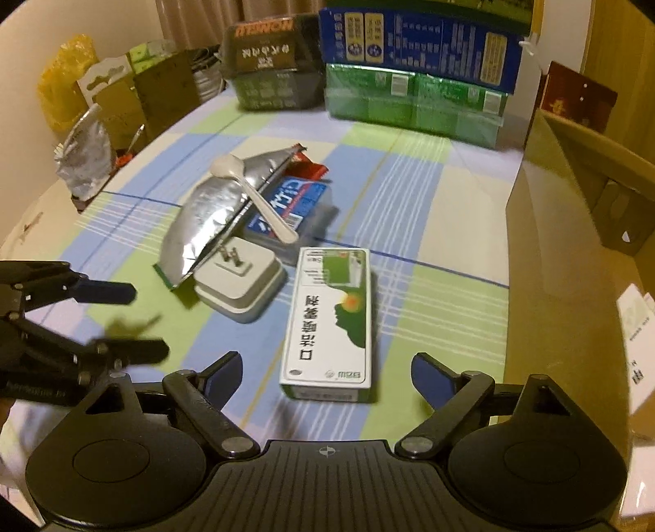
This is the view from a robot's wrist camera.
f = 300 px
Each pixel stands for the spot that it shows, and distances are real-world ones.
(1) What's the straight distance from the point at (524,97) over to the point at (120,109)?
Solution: approx. 127.1cm
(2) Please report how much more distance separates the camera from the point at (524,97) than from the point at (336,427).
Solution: approx. 17.9cm
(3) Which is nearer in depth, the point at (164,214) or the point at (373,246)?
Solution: the point at (373,246)
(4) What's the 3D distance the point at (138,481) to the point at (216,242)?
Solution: approx. 23.4cm
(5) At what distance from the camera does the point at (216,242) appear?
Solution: approx. 25.3cm
